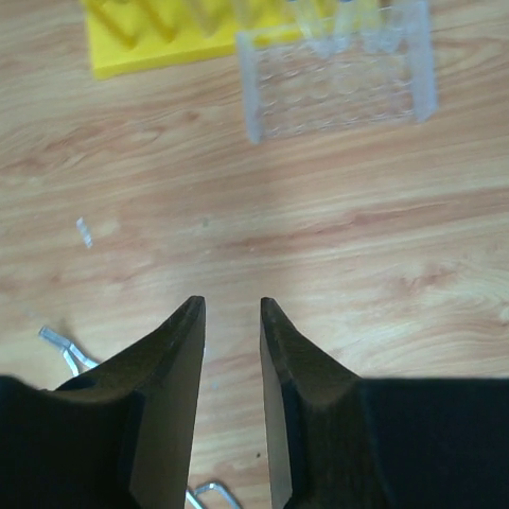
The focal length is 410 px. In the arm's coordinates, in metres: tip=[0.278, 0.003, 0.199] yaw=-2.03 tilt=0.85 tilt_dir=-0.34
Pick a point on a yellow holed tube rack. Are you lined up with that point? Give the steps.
Yellow holed tube rack: pixel (133, 34)
Going straight down, the gripper lands at: (273, 271)
Gap right in the image ≈ -0.111 m
Gap up in the image ≈ 0.190 m
Image right, in the arm's axes = (cos(yaw), sin(yaw)) = (cos(-2.03), sin(-2.03)) = (-0.443, -0.896)
Image up, in the arm's axes = (-sin(yaw), cos(yaw)) = (0.896, -0.443)
Move = gap right × image right + gap up × image up = -0.111 × (-0.443, -0.896) + 0.190 × (0.896, -0.443) = (0.219, 0.015) m
Target = tip + move = (0.278, 0.003) + (0.219, 0.015) = (0.497, 0.018) m
Distance to move = √(0.219² + 0.015²) = 0.220 m
Lined up (within 0.02 m)? 0.220 ≥ 0.02, so no
